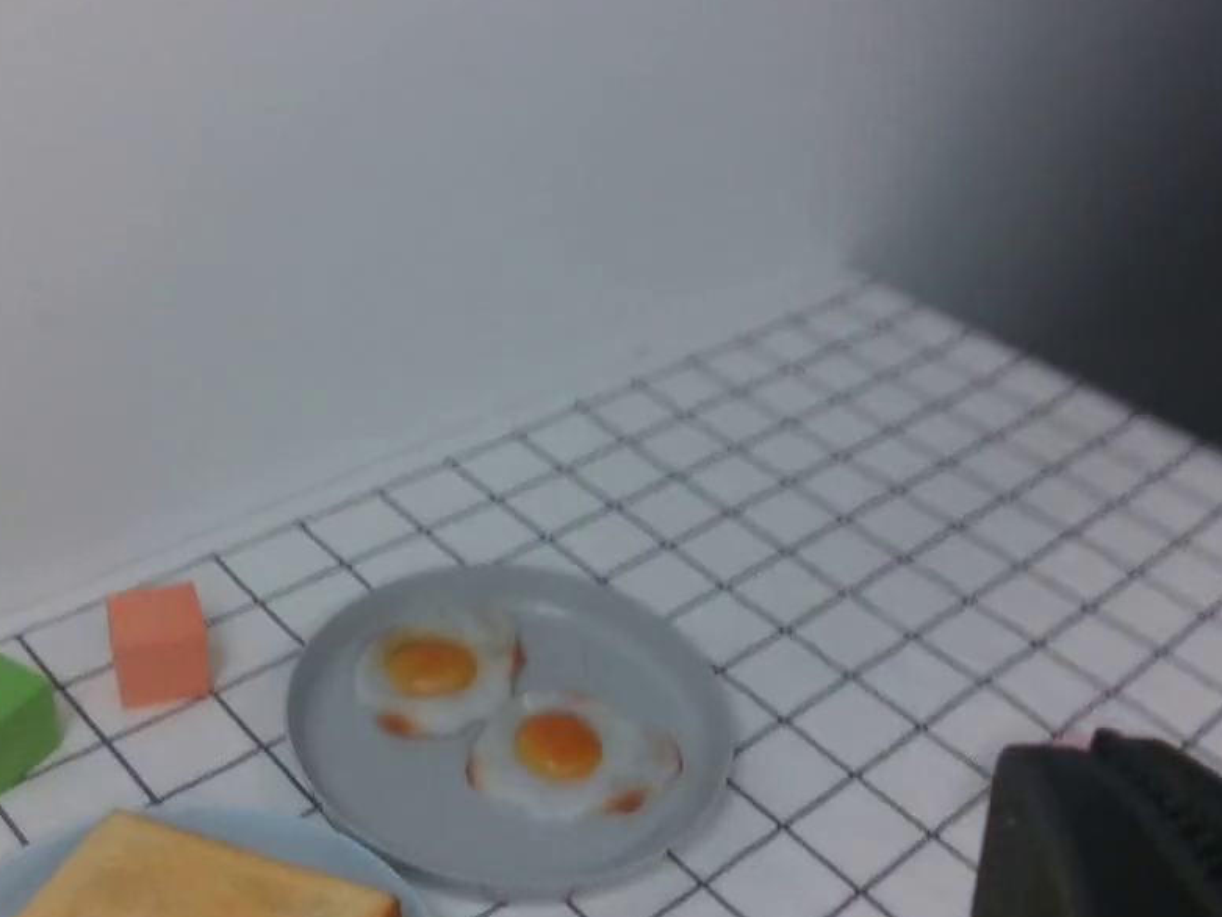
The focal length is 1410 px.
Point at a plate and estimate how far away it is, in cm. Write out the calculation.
Pixel: (607, 651)
Edge pixels: (292, 676), (723, 784)
Apparent size = √((723 - 292)² + (784 - 676)²) = 444 px
Actual size ≈ 18.6 cm
Depth = focal length · actual size / apparent size = 1410 · 18.6 / 444 = 59.1 cm
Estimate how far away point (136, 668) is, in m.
0.586
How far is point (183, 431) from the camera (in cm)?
65.4
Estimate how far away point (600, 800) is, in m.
0.568
